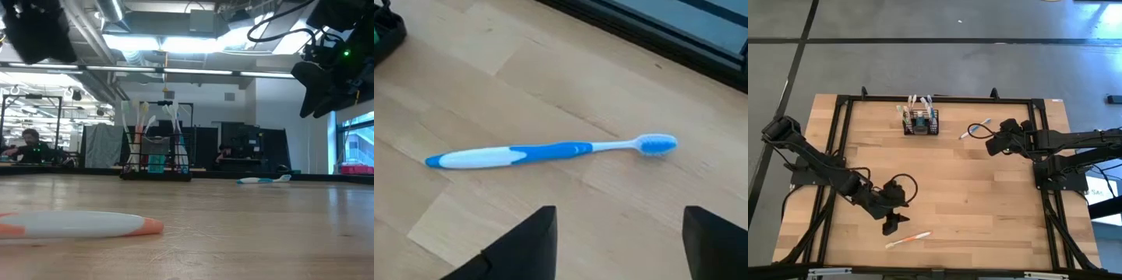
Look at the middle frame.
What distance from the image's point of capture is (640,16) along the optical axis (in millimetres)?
330

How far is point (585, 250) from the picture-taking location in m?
0.237

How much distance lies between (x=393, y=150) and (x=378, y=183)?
27mm

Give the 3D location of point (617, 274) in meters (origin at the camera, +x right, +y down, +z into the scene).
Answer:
(0.037, 0.087, 0.229)

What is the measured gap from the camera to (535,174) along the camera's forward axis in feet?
0.873

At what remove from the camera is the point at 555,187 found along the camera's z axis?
0.261m

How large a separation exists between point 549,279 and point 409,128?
0.751 ft

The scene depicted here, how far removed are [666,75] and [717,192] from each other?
0.114 meters

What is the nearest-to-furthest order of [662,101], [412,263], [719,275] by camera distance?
[719,275], [412,263], [662,101]

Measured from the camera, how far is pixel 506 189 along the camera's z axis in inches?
10.23

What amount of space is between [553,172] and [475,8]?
0.185 m

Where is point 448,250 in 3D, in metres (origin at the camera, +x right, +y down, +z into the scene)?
(-0.072, 0.071, 0.237)

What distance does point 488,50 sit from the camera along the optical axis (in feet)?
1.076

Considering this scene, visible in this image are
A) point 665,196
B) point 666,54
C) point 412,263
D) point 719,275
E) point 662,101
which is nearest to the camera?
point 719,275

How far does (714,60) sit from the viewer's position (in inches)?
12.03

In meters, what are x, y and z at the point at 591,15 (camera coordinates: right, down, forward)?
(0.029, -0.115, 0.342)

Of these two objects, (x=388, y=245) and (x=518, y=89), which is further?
(x=518, y=89)

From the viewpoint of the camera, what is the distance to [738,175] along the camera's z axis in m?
0.267

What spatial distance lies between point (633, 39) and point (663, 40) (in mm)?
29

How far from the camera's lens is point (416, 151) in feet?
0.900

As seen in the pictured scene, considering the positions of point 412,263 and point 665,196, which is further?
point 665,196

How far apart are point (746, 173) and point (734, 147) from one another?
23 mm

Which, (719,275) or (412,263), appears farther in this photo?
(412,263)
